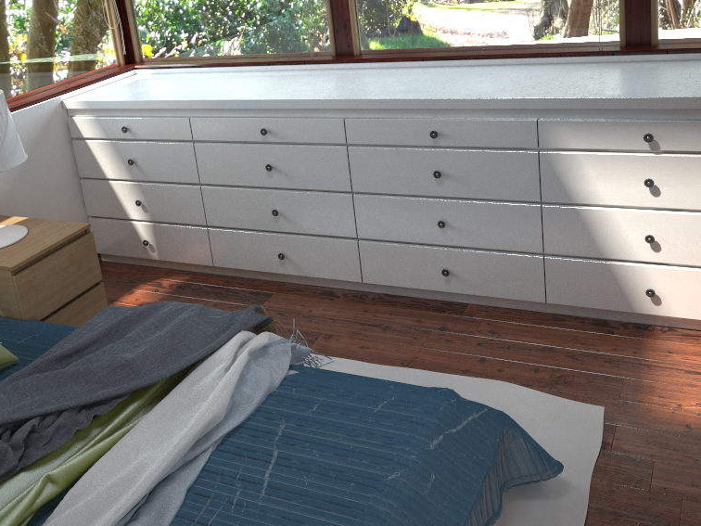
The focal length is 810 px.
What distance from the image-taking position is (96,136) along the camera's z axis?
3872mm

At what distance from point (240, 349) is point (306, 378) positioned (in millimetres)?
219

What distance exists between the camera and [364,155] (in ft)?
10.8

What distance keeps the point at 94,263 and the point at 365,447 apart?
65.2 inches

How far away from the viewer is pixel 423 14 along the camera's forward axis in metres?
3.68

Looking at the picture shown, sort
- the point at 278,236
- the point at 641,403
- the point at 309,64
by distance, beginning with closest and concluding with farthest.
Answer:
1. the point at 641,403
2. the point at 278,236
3. the point at 309,64

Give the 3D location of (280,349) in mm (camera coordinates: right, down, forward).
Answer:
(-218, 261, 2564)

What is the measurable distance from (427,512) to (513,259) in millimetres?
1425

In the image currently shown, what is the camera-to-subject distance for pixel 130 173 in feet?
12.7

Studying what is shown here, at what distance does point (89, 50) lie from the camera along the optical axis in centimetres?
419

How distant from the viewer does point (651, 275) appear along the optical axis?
120 inches

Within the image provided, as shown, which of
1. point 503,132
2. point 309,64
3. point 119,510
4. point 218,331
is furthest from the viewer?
point 309,64

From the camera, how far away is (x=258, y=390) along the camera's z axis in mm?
2369

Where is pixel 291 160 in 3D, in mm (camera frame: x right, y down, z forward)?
(-253, -442, 3461)

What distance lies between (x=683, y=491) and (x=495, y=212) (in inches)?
46.6

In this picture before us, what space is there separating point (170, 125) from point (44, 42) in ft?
2.93

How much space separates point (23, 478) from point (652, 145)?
87.0 inches

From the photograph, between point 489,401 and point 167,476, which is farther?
point 489,401

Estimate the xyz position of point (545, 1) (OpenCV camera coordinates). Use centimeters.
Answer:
(85, -113, 344)

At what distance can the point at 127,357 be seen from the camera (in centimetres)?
237

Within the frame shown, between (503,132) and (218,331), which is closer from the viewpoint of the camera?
(218,331)

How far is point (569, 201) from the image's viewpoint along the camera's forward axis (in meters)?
3.04

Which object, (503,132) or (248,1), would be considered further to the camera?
(248,1)
